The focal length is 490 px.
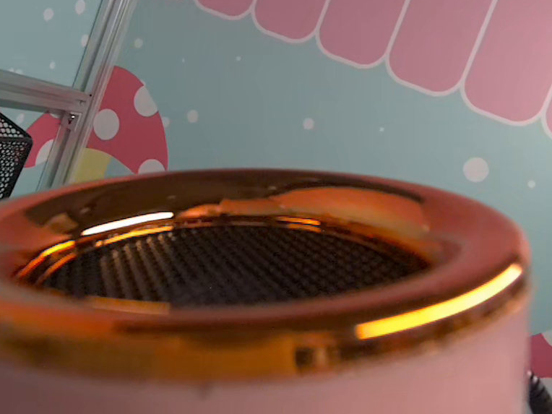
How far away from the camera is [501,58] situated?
0.66 meters

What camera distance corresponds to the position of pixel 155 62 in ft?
2.41

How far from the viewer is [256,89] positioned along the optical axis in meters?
0.71

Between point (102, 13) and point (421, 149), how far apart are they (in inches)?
20.36

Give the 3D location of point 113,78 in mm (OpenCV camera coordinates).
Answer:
(-266, -197, 749)

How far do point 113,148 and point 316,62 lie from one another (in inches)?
13.58

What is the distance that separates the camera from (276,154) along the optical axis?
71.8 cm

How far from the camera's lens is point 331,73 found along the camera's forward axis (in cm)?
69.4

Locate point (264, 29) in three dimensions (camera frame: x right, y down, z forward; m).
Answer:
(-0.019, -0.250, 0.705)

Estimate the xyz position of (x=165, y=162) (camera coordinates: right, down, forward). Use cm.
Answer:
(-17.6, -6.9, 74.6)

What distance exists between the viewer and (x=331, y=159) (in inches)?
27.75

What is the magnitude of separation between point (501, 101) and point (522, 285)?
664 millimetres

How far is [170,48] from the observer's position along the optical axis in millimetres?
730

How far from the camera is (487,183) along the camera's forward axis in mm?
674

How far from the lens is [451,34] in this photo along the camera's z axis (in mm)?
663
